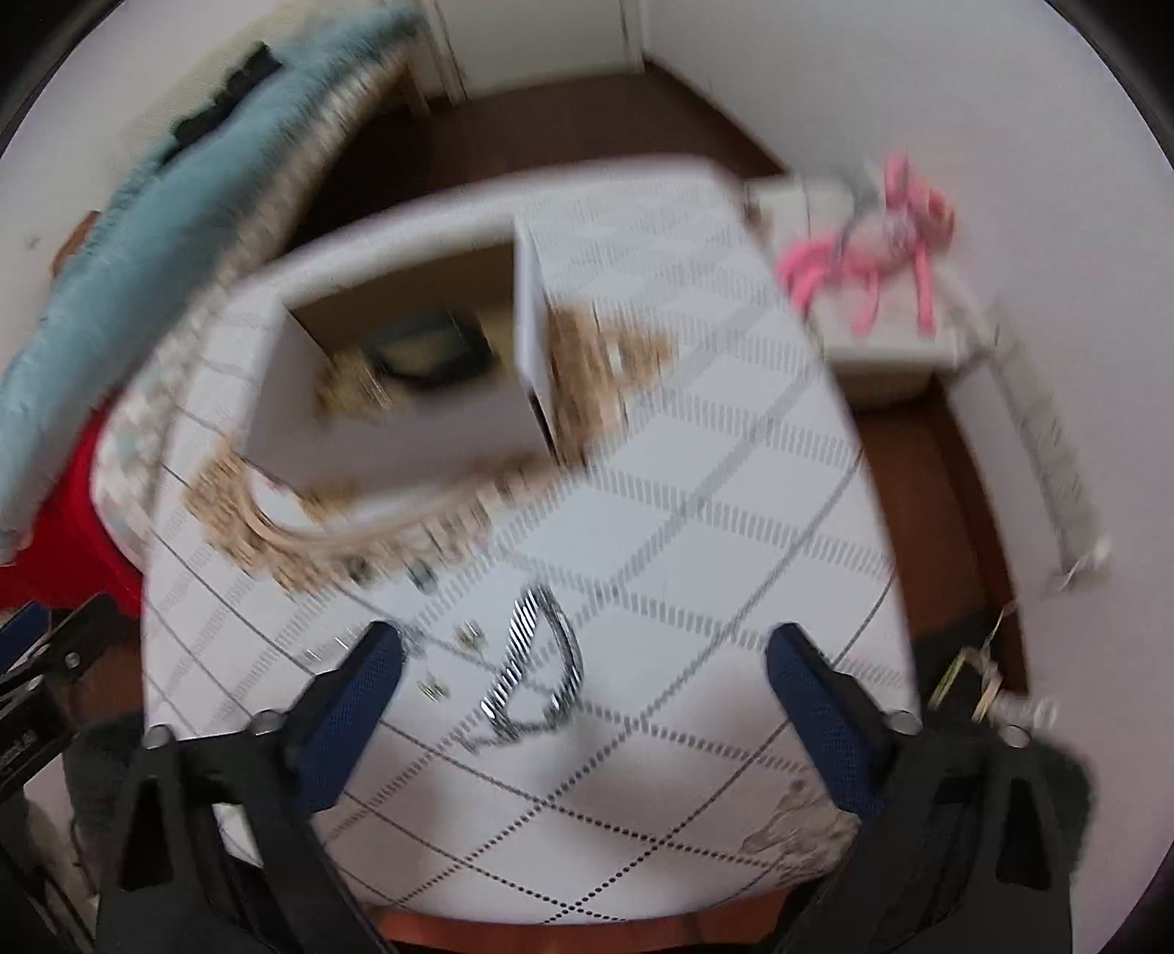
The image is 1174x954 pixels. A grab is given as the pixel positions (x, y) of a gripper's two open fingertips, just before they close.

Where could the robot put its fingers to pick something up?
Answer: [[490, 343], [581, 318]]

